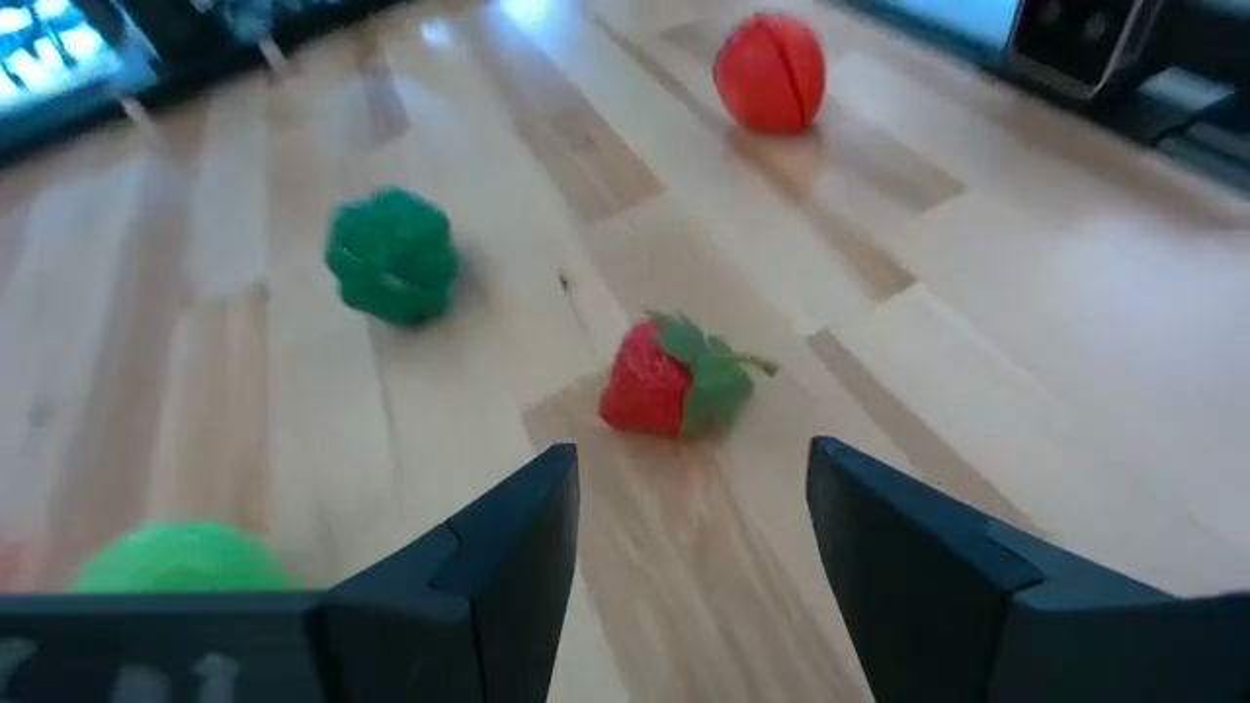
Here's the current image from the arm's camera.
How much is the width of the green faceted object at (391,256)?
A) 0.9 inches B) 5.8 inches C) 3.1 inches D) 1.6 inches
D
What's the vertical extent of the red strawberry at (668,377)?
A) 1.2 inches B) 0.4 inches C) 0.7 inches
A
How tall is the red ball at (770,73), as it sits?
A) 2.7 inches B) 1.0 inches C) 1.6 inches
C
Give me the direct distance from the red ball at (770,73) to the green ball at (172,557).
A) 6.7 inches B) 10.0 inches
B
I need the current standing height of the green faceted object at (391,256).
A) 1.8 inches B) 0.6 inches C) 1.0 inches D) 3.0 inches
A
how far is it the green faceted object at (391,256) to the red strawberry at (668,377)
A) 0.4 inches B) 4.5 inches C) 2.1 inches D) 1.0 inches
B
